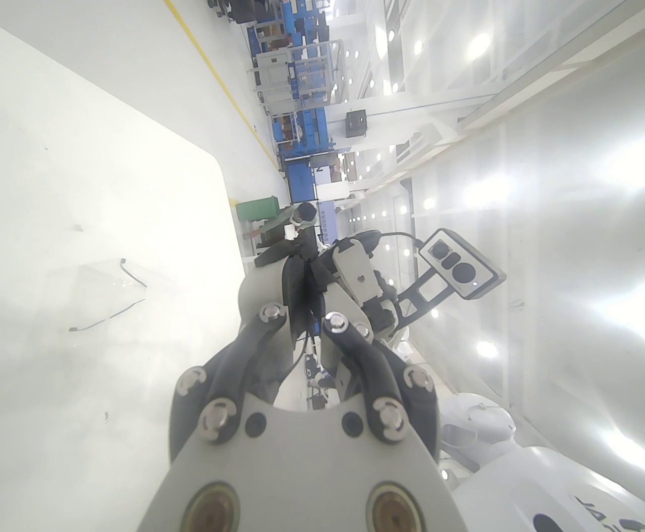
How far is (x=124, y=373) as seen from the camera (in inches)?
10.85

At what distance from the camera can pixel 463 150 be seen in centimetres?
494.4

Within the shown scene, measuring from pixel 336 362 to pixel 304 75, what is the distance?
20.343 feet

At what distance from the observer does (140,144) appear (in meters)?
0.362

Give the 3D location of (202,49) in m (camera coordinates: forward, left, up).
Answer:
(2.364, 1.128, 2.260)

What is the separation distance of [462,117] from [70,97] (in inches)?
259.83

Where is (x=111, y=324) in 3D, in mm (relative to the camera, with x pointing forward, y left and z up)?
(270, 239, -72)

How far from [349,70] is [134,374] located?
24.813 ft

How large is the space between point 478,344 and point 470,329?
0.350 m

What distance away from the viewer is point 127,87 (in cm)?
127.5

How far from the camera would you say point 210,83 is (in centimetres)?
248.1

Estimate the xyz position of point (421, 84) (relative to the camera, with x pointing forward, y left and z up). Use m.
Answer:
(5.239, -2.592, 4.175)

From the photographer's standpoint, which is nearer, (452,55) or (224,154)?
(224,154)

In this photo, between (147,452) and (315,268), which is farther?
(147,452)

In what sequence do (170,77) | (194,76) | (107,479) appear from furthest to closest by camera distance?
(194,76)
(170,77)
(107,479)

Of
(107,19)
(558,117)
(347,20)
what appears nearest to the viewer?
(107,19)

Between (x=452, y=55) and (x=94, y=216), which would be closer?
(x=94, y=216)

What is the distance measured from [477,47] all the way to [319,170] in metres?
4.119

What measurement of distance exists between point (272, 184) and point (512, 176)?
4.680 metres

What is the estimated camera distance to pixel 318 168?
6.900 metres

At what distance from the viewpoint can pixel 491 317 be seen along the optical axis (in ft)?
15.411

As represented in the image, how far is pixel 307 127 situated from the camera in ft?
19.093

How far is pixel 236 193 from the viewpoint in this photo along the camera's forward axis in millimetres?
2849
